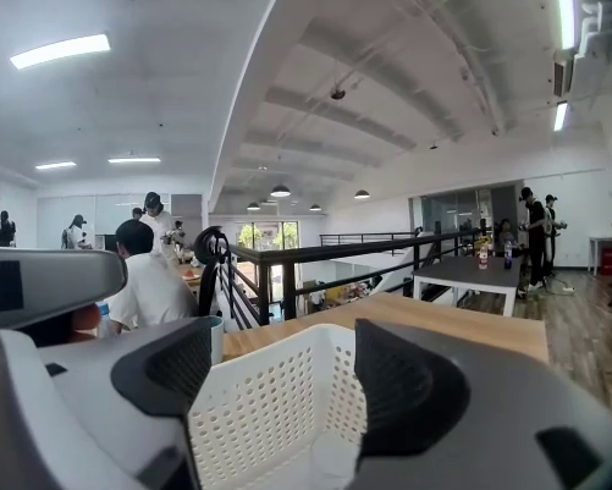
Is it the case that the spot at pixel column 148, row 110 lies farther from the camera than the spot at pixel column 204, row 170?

No.

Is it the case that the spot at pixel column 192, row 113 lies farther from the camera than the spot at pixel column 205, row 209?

No.

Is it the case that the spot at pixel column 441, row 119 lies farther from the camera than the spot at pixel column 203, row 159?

No.

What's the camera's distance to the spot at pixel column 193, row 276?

Around 1.30 m.

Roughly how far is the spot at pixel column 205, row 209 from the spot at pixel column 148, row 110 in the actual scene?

Around 2.95 m.

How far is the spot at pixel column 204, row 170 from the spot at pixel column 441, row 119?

Around 6.19 m.

